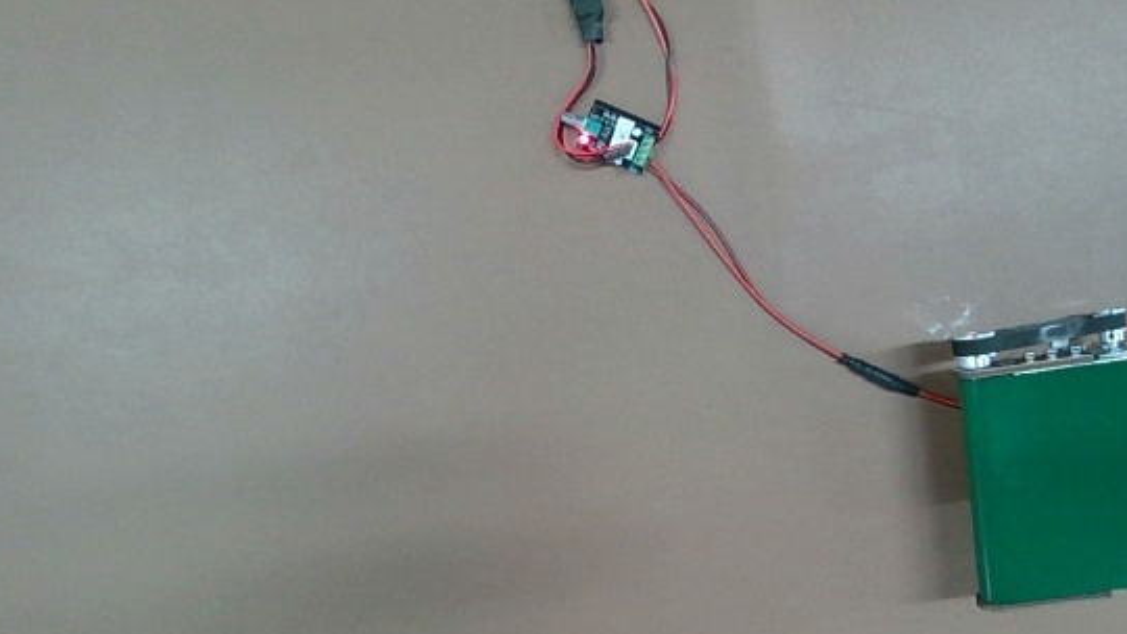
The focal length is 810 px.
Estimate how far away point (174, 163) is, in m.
0.562
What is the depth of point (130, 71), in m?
0.555
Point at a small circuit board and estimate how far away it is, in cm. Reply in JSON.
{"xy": [618, 130], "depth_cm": 54.2}
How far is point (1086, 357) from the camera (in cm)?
50.3
